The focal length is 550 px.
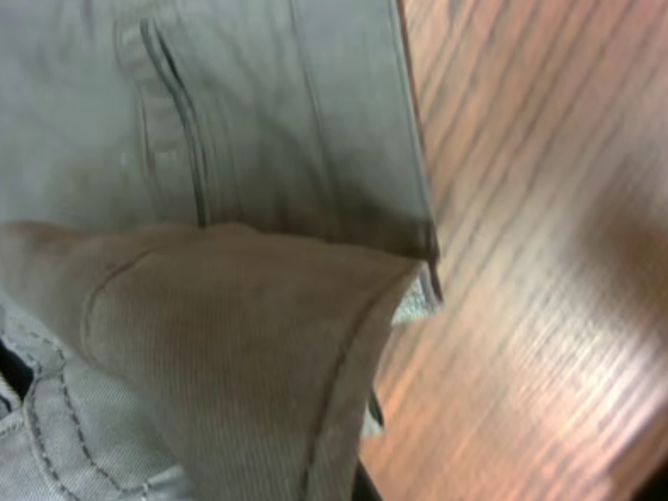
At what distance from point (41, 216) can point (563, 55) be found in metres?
0.261

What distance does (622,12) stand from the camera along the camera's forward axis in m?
0.220

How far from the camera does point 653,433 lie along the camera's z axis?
0.264 meters

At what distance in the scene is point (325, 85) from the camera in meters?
0.241

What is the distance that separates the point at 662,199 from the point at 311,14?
0.550ft

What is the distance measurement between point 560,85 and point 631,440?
17.3 centimetres

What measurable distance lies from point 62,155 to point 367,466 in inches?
9.16

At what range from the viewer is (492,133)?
0.790ft

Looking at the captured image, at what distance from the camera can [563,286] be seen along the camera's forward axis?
26.1cm

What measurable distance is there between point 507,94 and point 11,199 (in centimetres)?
25.1

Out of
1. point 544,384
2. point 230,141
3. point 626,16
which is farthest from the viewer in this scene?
point 544,384

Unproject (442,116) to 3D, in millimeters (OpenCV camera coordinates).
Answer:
(46, -58, 240)

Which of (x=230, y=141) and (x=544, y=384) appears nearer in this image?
(x=230, y=141)

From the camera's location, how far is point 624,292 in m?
0.258

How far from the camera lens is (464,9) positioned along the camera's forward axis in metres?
0.225

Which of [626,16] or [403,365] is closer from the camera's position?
[626,16]

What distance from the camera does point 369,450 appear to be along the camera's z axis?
1.002ft

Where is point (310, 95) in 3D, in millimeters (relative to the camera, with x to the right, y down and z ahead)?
(-11, -69, 244)

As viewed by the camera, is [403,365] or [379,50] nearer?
[379,50]

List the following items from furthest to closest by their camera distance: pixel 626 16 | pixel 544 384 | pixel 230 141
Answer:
pixel 544 384 > pixel 230 141 > pixel 626 16

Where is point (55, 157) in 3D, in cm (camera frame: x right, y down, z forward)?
(-14.2, -4.8, 27.0)

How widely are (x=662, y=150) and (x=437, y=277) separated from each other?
10.6cm

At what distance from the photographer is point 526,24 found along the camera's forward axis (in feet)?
0.737
